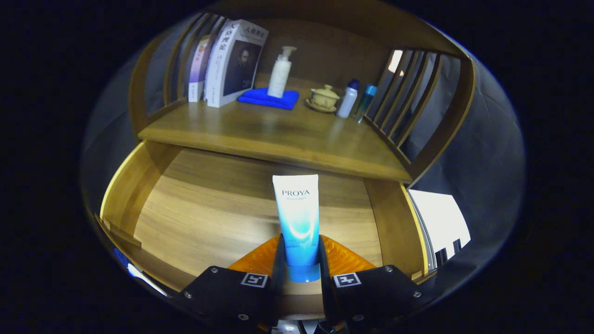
what depth is the blue-and-white cosmetic tube at (x=295, y=188) at
[cm]
approx. 11.5 centimeters
How far apart, point to point, are the saucer at (x=312, y=105) and the blue-and-white cosmetic tube at (x=295, y=188), in cm?
approx. 32.1 centimeters
Depth reading at the saucer at (x=312, y=105), in cm?
approx. 35.5 centimeters
Could a parallel gripper set to 6 centimeters close around the blue-and-white cosmetic tube at (x=295, y=188)?
yes
